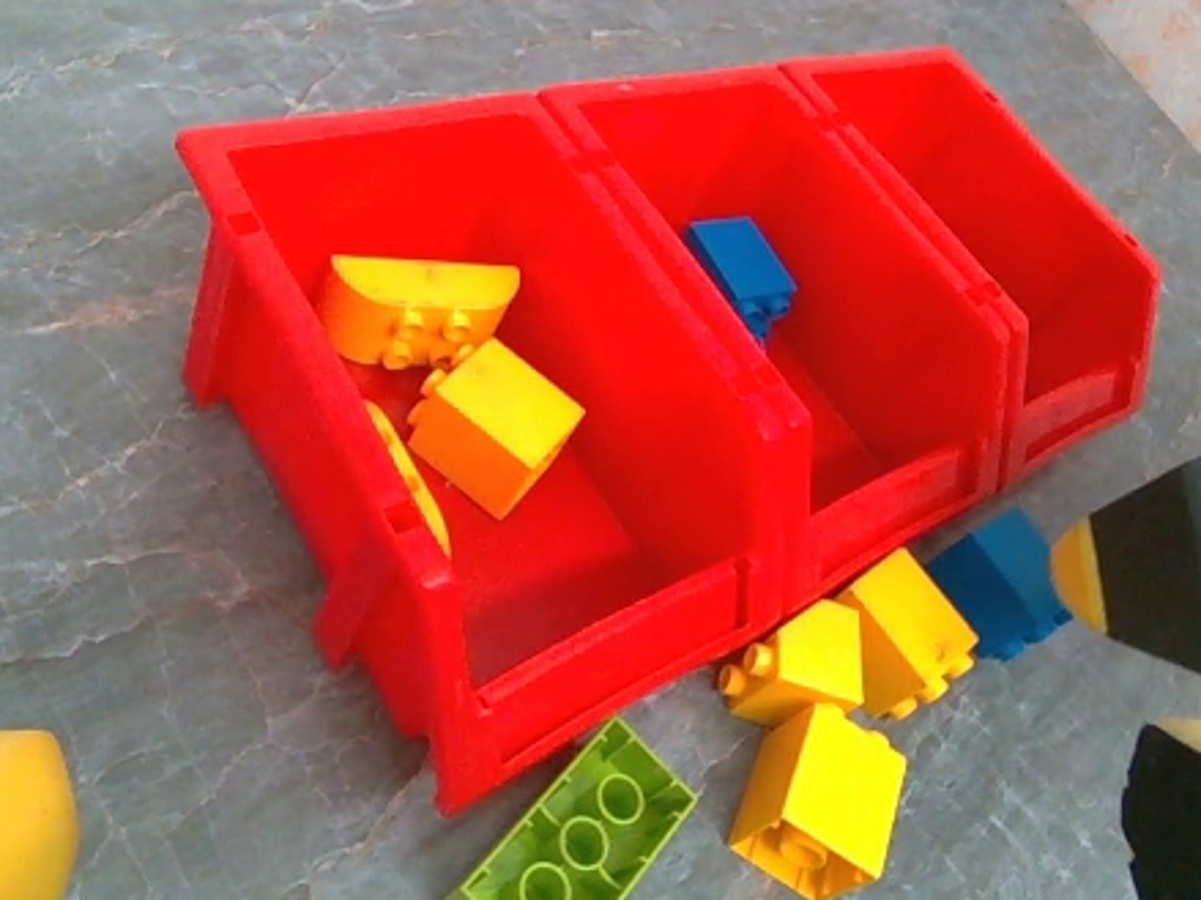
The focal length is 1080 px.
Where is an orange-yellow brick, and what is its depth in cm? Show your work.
Location: (923, 641)
Edge pixels: (850, 584), (939, 695)
Size in pixels = sqrt((939 - 850)^2 + (695 - 584)^2) = 142 px
Actual size ≈ 4.3 cm
Distance from the camera = focal length * actual size / size in pixels = 1080 * 4.3 / 142 = 32.7 cm
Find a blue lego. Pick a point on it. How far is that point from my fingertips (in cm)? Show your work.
Where the fingertips would meet: at (591, 781), depth ≈ 9.4 cm
Blue lego: at (734, 250), depth ≈ 41.3 cm
Ahead = object depth - fingertip depth = 41.3 - 9.4 = 31.9 cm
Right of the fingertips ≈ 5.9 cm
Down from the fingertips ≈ -8.6 cm
Total distance = sqrt(ahead^2 + right^2 + down^2) = sqrt(31.9^2 + 5.9^2 + (-8.6)^2) = 33.6 cm
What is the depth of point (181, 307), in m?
0.343
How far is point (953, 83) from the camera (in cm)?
48.2
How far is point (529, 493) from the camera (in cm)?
34.9
